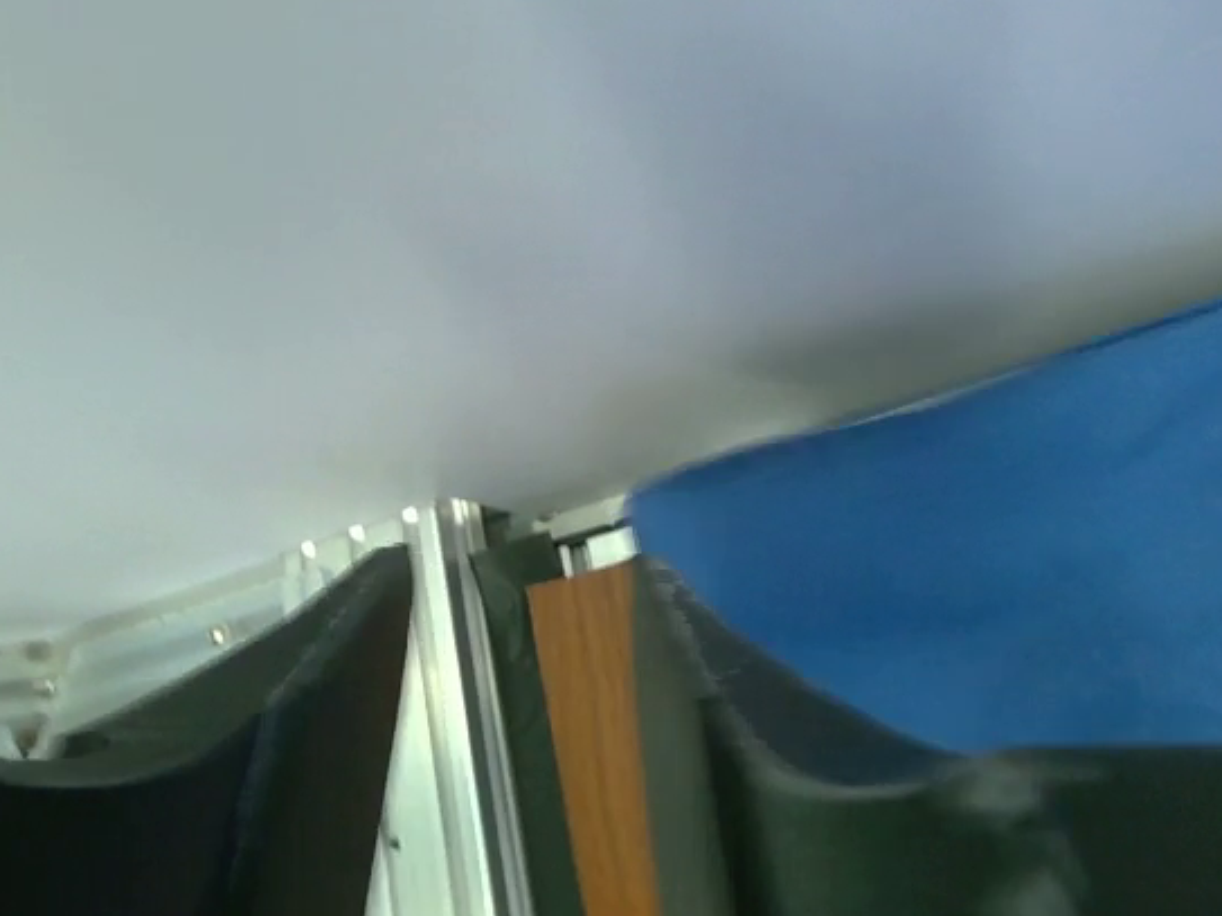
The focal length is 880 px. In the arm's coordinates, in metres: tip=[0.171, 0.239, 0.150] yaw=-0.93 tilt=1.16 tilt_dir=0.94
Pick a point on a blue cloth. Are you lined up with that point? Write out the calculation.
Blue cloth: pixel (1002, 561)
Where the gripper would land, going straight down: (793, 602)
Error right in the picture ≈ 0.057 m
Error up in the picture ≈ 0.010 m
Picture right, in the arm's axes = (cos(yaw), sin(yaw)) = (cos(-0.93), sin(-0.93)) = (0.598, -0.802)
Picture up, in the arm's axes = (-sin(yaw), cos(yaw)) = (0.802, 0.598)
Move = error right * picture right + error up * picture up = 0.057 * (0.598, -0.802) + 0.010 * (0.802, 0.598) = (0.042, -0.040) m
New position = tip + move = (0.171, 0.239) + (0.042, -0.040) = (0.213, 0.199) m
Length of the move = sqrt(0.042^2 + (-0.040)^2) = 0.058 m
Lined up (within 0.02 m)? 0.058 >= 0.02, so no
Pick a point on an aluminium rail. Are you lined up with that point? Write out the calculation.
Aluminium rail: pixel (426, 786)
Where the gripper would land, going straight down: (793, 602)
Error right in the picture ≈ -0.141 m
Error up in the picture ≈ -0.064 m
Picture right, in the arm's axes = (cos(yaw), sin(yaw)) = (cos(-0.93), sin(-0.93)) = (0.598, -0.802)
Picture up, in the arm's axes = (-sin(yaw), cos(yaw)) = (0.802, 0.598)
Move = error right * picture right + error up * picture up = -0.141 * (0.598, -0.802) + (-0.064) * (0.802, 0.598) = (-0.136, 0.075) m
New position = tip + move = (0.171, 0.239) + (-0.136, 0.075) = (0.035, 0.314) m
Length of the move = sqrt((-0.136)^2 + 0.075^2) = 0.155 m
Lined up (within 0.02 m)? 0.155 >= 0.02, so no
